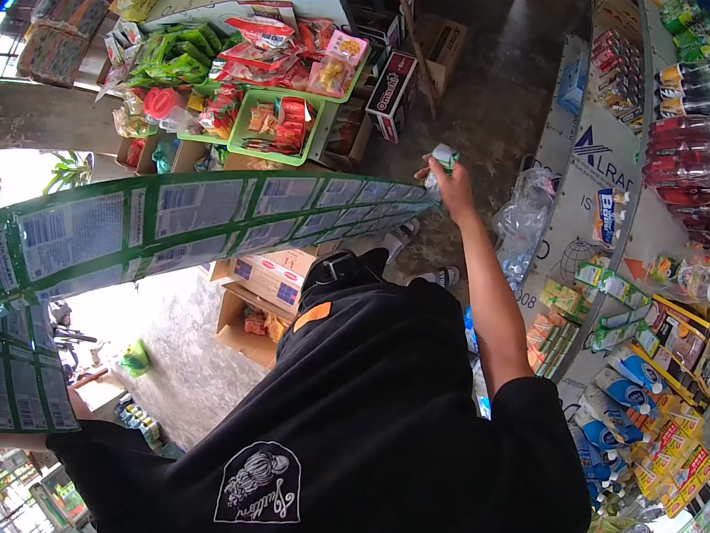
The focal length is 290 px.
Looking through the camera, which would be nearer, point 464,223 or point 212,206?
point 212,206

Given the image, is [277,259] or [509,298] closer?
[509,298]

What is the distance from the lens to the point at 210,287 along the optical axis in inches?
70.73

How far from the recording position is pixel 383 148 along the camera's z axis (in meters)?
1.380

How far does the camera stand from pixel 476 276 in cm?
46.0

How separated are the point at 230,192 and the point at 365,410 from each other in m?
0.235

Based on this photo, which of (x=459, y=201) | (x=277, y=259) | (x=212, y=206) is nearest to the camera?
(x=212, y=206)

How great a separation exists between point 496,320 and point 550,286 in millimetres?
570

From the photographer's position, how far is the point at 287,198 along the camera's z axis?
9.61 inches

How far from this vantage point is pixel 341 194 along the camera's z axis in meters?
0.321

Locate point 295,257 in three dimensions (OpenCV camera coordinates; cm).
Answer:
(-26.2, -4.1, 126.1)

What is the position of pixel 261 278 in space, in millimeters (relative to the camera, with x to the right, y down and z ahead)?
(-435, 53, 1307)

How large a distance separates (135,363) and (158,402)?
472mm

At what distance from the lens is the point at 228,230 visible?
208mm

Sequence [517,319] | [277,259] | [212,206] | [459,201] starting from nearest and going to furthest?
1. [212,206]
2. [517,319]
3. [459,201]
4. [277,259]

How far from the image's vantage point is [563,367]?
1.492 ft

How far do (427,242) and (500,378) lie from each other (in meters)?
1.148

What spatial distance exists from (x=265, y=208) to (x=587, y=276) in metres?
0.620

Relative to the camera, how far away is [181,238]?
17.0cm

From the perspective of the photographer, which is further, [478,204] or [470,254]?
[478,204]

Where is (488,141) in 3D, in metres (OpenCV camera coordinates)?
(0.678, -0.648, 1.274)

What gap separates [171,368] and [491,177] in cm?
274.5

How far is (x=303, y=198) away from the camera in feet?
0.882
